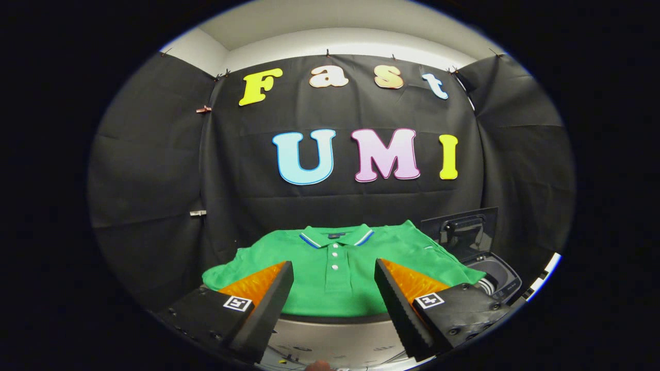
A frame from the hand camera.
If I'm looking through this camera, how far away is the spot at <343, 197>? Answer in inches. Leave out the unit. -> 32.7
Give me the depth of the spot at <440, 256>. Answer in inches. Leave out the unit. -> 7.7
Which is the far one, the spot at <220, 107> or the spot at <430, 286>? -> spot at <220, 107>
The spot at <360, 284> nearer to the lens than the spot at <235, 288>? -> No
what is distance of the spot at <400, 189> to the camera
Answer in inches. Leave out the unit. -> 32.4
How far apart, point to point, are the spot at <400, 189> and the spot at <235, 288>? Answer in inches. Leave out the unit. -> 33.7
